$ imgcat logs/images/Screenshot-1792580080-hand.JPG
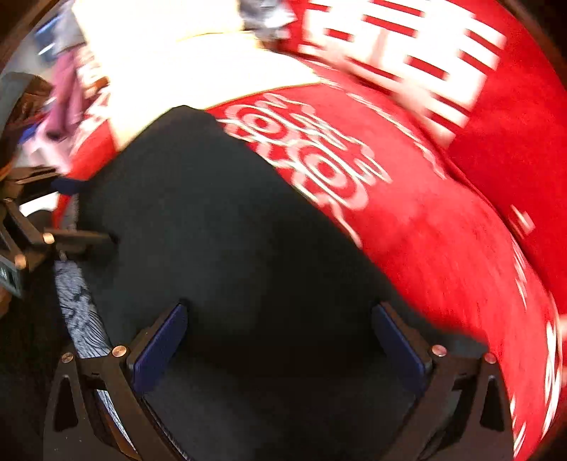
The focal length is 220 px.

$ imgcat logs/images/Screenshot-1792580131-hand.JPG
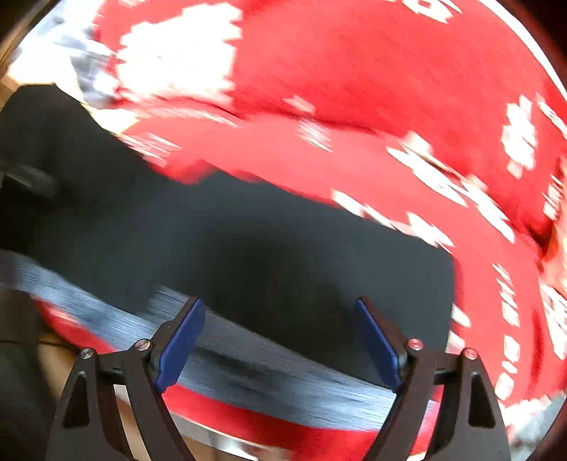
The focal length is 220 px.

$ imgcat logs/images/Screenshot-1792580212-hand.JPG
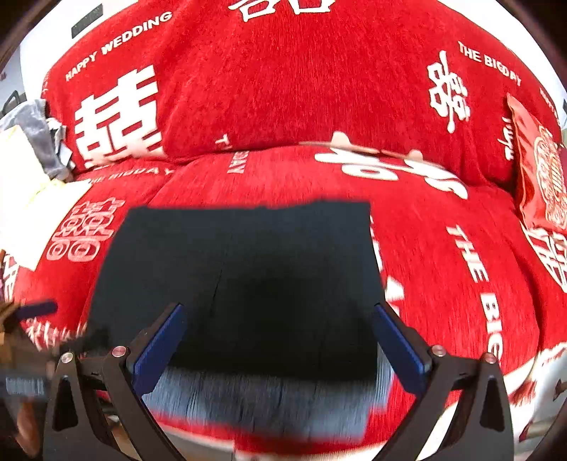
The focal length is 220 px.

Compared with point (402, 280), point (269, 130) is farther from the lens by 206 mm.
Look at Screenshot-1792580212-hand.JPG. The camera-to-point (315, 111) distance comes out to 381 mm.
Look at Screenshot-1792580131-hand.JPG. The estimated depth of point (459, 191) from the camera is 340 mm.
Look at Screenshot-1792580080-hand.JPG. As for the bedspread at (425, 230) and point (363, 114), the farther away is point (363, 114).
